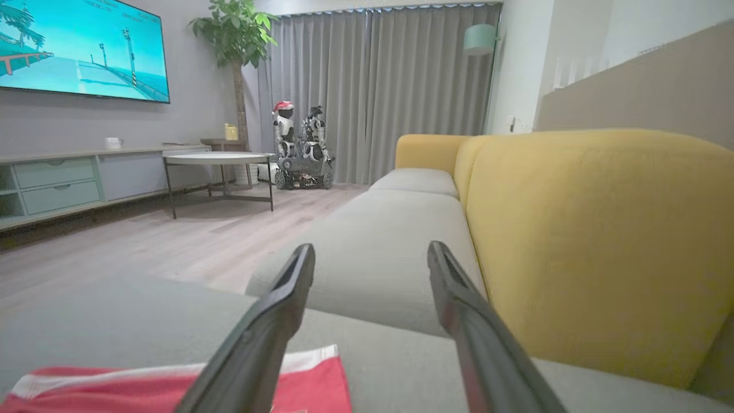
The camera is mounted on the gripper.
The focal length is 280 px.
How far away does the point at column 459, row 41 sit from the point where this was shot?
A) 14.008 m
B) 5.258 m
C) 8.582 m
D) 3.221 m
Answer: D
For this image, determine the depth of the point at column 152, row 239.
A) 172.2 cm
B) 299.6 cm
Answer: A
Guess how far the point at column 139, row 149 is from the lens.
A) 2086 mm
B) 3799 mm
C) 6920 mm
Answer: A
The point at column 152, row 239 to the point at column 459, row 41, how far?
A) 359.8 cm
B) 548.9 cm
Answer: A
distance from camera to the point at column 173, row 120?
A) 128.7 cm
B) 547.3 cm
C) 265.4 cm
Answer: C
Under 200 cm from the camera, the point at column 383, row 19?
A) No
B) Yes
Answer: A
